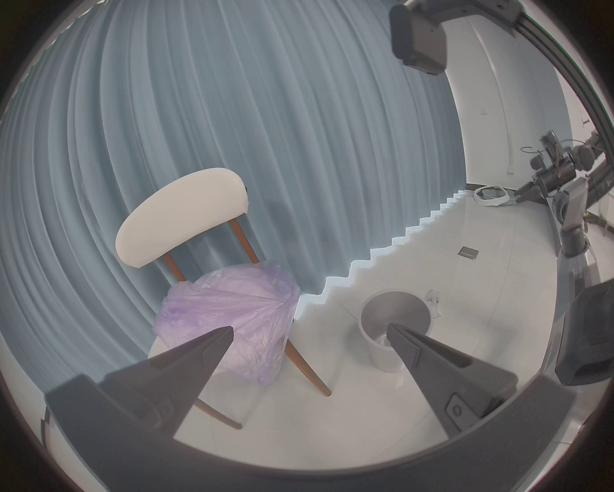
Measure the straight-line distance from the surface at (336, 348) to the surface at (358, 208). Report lengths in cm. Roughly is fine. 73
Measure the straight-line distance from the surface at (368, 239) to the surface at (337, 235). Report lengths in cm. Roughly is fine. 25
Measure the straight-line distance from the surface at (166, 247) to the surface at (288, 229). Report lengths in cm. Roughly is fine. 53
Work out how far the surface at (288, 229) is from the camera's viewpoint. Report lengths in cm. Roughly is fine. 79
depth from camera for the surface at (336, 348)
Report lengths in cm. Roughly is fine. 64
checking depth order, the surface at (368, 239) or the surface at (166, 247) nearer the camera? surface at (166, 247)
Camera distance of the surface at (358, 208), in cm? Roughly is fine. 91
